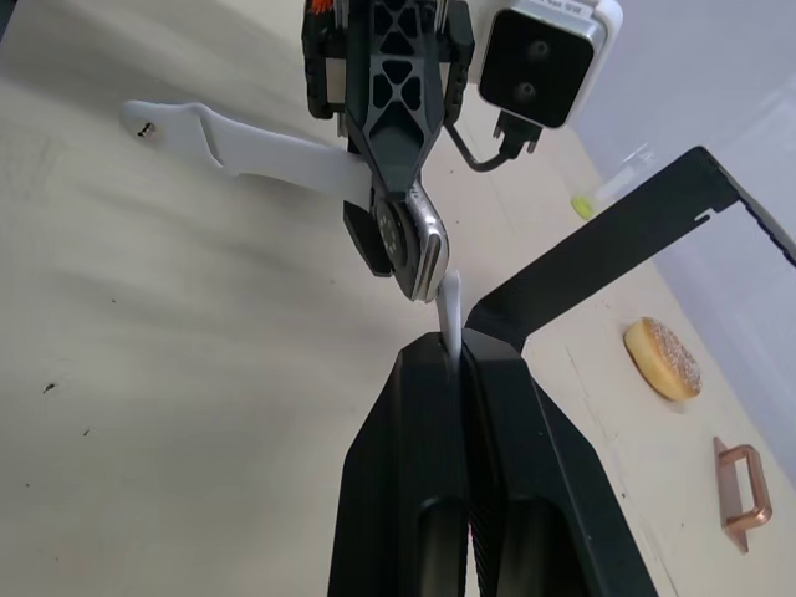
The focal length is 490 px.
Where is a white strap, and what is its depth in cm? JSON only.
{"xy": [189, 131], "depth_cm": 13.9}
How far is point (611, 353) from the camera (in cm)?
46.3
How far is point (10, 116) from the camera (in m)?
0.20
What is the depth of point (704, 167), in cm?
22.6
